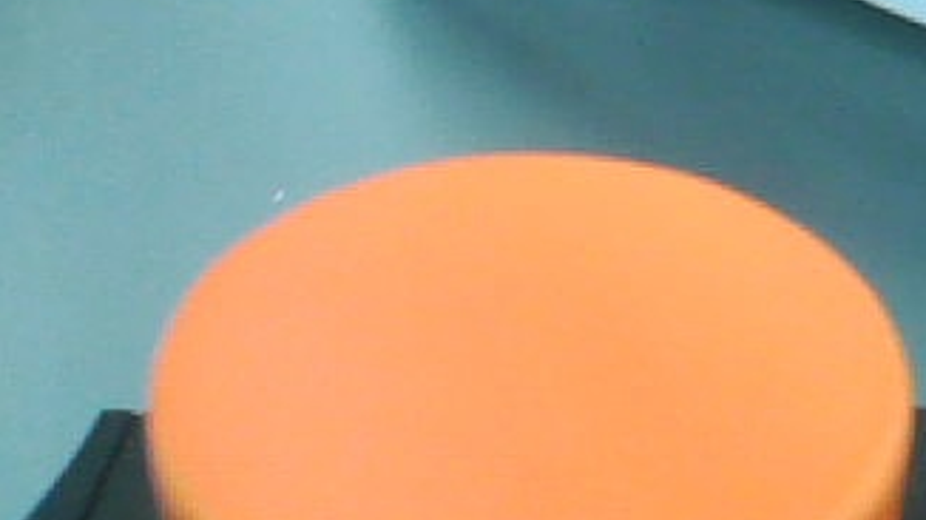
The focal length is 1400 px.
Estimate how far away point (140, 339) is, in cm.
123.8
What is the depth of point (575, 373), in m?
0.081
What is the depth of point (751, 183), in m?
1.343
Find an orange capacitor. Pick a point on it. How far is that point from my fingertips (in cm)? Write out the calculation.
Where the fingertips would meet: pixel (539, 487), depth ≈ 12.0 cm
Orange capacitor: pixel (529, 495), depth ≈ 7.4 cm
Forward = object depth - fingertip depth = 7.4 - 12.0 = -4.6 cm
Right of the fingertips ≈ -0.1 cm
Down from the fingertips ≈ -1.1 cm
Distance = √(forward² + right² + down²) = √((-4.6)² + (-0.1)² + (-1.1)²) = 4.7 cm
